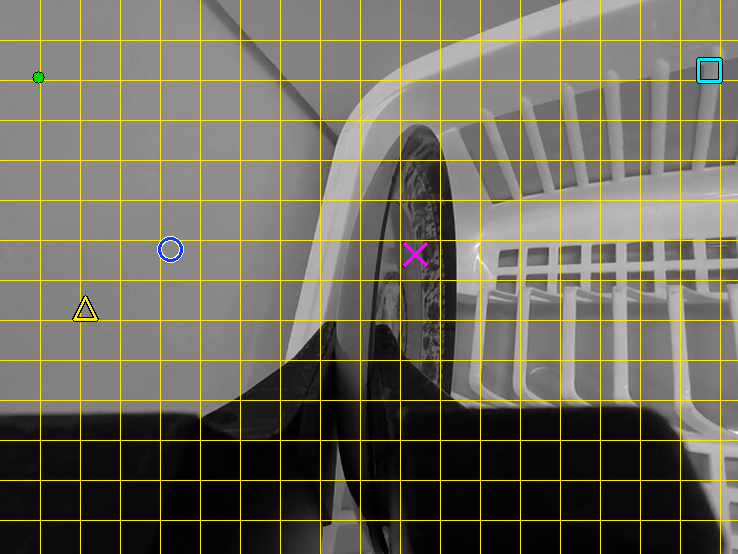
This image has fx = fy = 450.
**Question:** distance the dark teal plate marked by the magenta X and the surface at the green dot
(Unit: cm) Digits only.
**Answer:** 25.0

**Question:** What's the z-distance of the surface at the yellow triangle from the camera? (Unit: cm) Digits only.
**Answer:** 28.9

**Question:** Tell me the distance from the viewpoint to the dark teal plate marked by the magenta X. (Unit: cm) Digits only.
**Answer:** 20.7

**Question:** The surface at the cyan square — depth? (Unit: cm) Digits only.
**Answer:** 19.5

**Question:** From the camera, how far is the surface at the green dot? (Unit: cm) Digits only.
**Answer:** 26.5

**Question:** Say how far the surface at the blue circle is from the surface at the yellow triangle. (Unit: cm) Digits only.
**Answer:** 7.4

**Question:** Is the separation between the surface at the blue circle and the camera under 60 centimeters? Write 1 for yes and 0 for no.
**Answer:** 1

